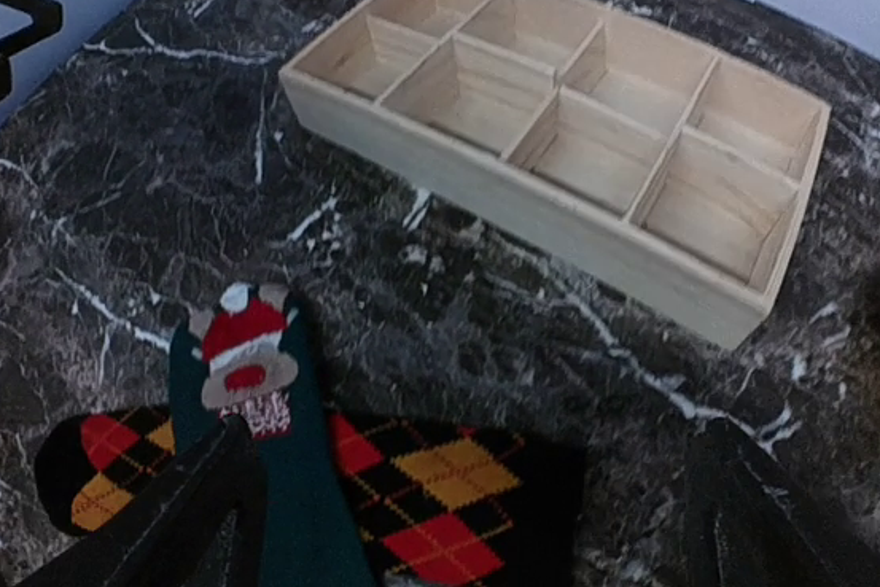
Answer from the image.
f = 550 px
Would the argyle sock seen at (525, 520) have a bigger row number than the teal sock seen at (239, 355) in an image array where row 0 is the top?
yes
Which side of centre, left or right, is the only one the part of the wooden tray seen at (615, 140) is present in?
right
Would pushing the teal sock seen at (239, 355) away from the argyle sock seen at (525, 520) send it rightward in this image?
no
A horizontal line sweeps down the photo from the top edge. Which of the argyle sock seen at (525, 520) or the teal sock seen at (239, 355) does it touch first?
the teal sock
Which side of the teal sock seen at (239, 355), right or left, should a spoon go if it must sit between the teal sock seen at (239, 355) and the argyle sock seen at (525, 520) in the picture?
right
